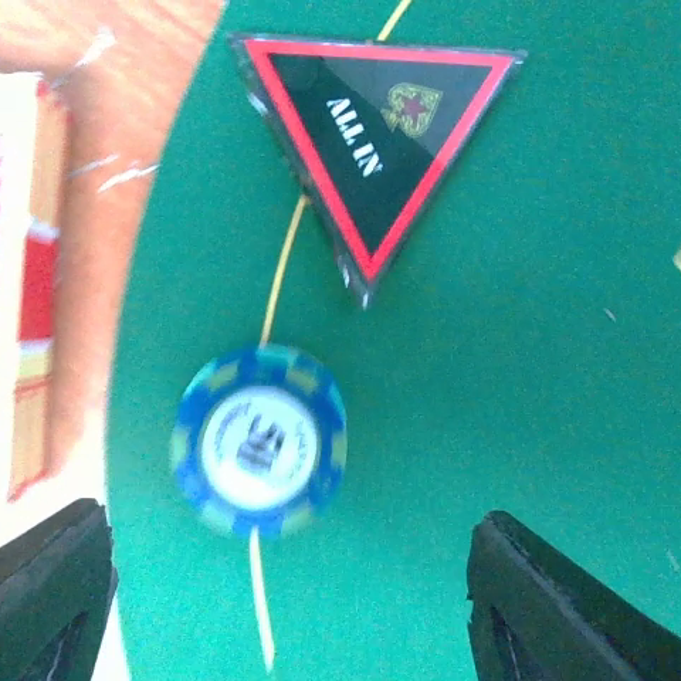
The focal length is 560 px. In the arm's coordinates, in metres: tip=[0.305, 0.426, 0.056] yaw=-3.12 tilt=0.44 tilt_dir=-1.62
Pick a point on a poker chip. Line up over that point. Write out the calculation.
Poker chip: pixel (257, 439)
Where the gripper would land: (291, 487)
Error right in the image: about -0.008 m
Error up in the image: about 0.010 m
Image right, in the arm's axes = (cos(yaw), sin(yaw)) = (cos(-3.12), sin(-3.12)) = (-1.000, -0.022)
Image up, in the arm's axes = (-sin(yaw), cos(yaw)) = (0.022, -1.000)
Move = error right * image right + error up * image up = -0.008 * (-1.000, -0.022) + 0.010 * (0.022, -1.000) = (0.008, -0.010) m
New position = tip + move = (0.305, 0.426) + (0.008, -0.010) = (0.313, 0.416) m
Length of the move = sqrt(0.008^2 + (-0.010)^2) = 0.013 m
Already lined up (within 0.02 m)? 0.013 < 0.02, so yes
